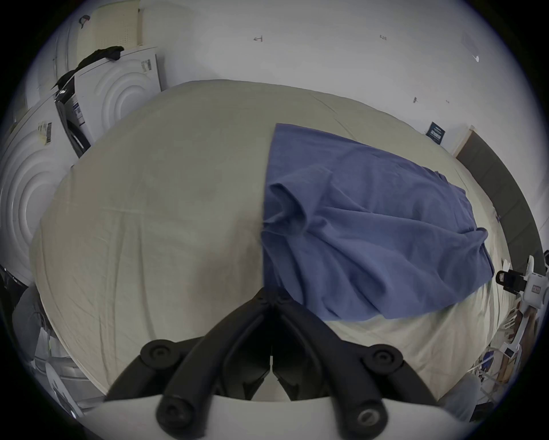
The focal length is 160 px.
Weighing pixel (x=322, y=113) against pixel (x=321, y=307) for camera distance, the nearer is pixel (x=321, y=307).
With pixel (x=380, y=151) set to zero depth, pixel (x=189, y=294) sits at -6.7 inches.
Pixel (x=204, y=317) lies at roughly 4.6 inches from the camera.
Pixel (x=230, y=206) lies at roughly 7.2 inches from the camera.
